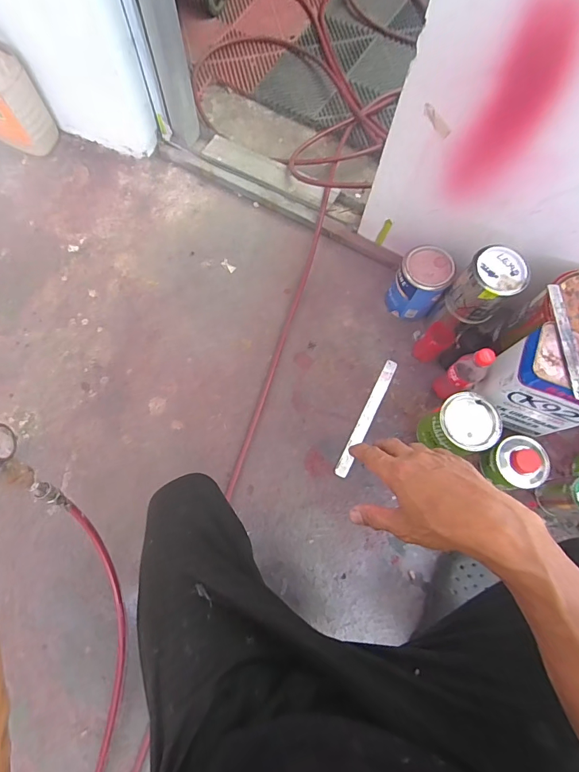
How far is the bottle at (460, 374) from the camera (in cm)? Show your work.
Edge pixels: (437, 397), (493, 350)
Actual size ≈ 14.1 cm
Size in the image = √((493 − 437)² + (397 − 350)²) = 73 px
Focal length ≈ 390 px
Depth = focal length × actual size ÷ size in the image = 390 × 14.1 ÷ 73 = 75.3 cm
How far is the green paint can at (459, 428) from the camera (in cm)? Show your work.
Edge pixels: (417, 427), (503, 428)
Actual size ≈ 16.6 cm
Size in the image = √((503 − 417)² + (428 − 427)²) = 86 px
Depth = focal length × actual size ÷ size in the image = 390 × 16.6 ÷ 86 = 75.3 cm
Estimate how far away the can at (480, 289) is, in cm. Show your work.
Edge pixels: (448, 312), (520, 254)
Actual size ≈ 17.3 cm
Size in the image = √((520 − 448)² + (312 − 254)²) = 92 px
Depth = focal length × actual size ÷ size in the image = 390 × 17.3 ÷ 92 = 73.3 cm
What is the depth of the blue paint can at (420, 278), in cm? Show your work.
Edge pixels: (436, 247), (402, 319)
Actual size ≈ 17.3 cm
Size in the image = √((436 − 402)² + (319 − 247)²) = 80 px
Depth = focal length × actual size ÷ size in the image = 390 × 17.3 ÷ 80 = 84.3 cm
